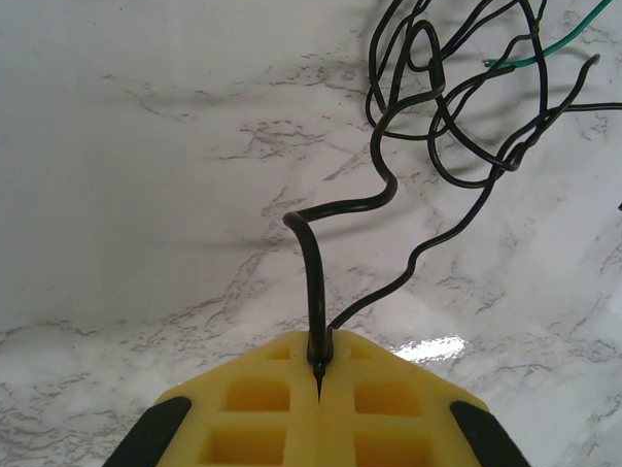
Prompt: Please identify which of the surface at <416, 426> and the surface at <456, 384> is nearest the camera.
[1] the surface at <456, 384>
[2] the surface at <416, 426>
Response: 2

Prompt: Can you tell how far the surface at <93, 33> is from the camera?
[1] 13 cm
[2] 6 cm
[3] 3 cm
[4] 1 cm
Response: 1

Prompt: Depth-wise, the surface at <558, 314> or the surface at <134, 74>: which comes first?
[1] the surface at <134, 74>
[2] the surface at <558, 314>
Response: 1

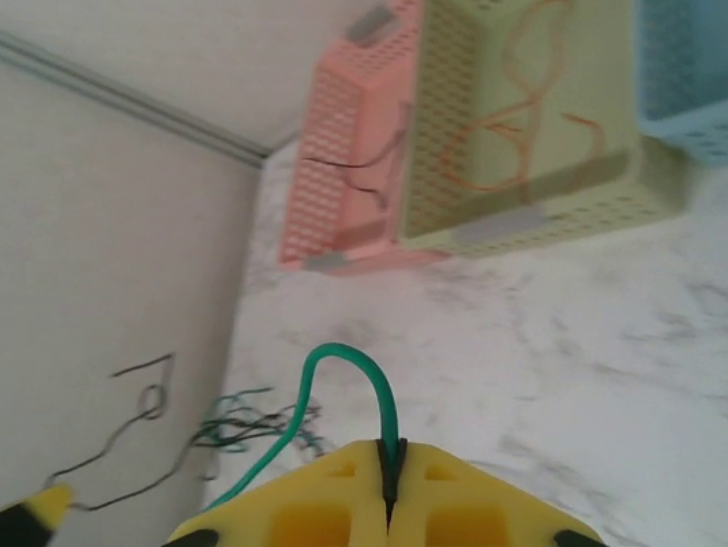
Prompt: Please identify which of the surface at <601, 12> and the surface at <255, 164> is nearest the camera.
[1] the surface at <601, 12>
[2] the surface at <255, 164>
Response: 1

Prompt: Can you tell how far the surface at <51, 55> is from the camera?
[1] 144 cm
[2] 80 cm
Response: 2

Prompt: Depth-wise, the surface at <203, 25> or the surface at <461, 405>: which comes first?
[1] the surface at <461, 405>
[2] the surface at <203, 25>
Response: 1

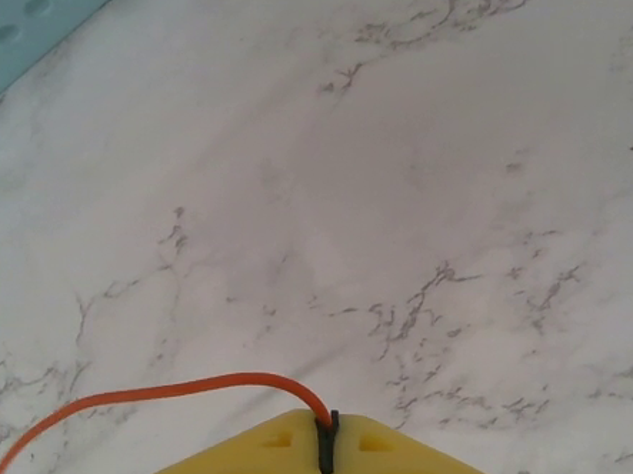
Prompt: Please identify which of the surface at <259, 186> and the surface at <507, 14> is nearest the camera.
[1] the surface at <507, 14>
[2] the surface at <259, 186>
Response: 1

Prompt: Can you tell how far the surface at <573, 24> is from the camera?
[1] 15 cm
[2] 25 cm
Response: 1

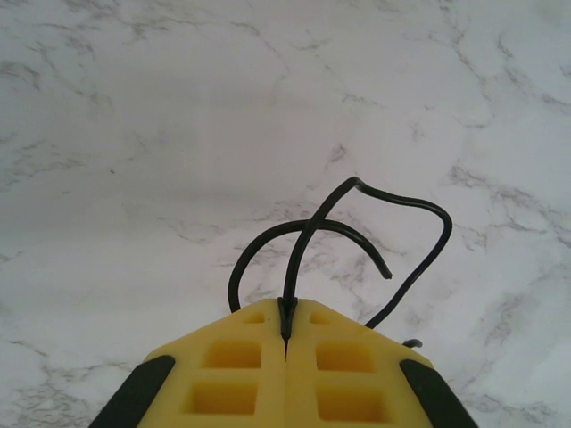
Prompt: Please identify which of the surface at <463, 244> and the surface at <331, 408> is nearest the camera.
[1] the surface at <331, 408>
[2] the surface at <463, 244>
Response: 1

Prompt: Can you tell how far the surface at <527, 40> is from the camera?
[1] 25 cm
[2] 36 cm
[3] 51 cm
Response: 1

